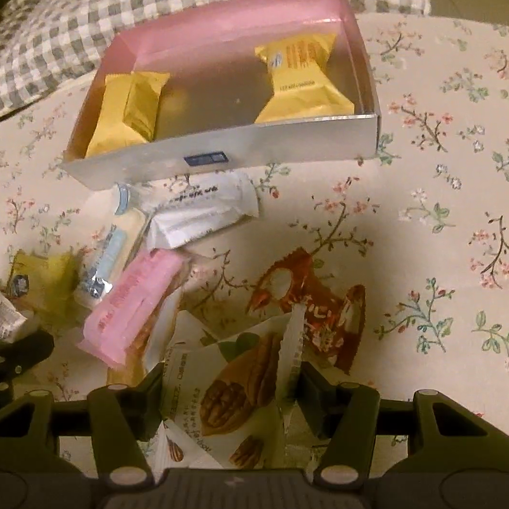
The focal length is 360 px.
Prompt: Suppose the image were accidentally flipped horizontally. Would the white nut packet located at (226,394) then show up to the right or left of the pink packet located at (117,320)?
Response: Left

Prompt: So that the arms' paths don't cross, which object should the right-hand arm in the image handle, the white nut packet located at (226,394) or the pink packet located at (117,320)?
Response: The white nut packet

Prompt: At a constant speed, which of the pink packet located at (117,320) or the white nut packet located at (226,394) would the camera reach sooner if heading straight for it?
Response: The white nut packet

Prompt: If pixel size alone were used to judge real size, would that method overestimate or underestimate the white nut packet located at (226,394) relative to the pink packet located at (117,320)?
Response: Overestimate

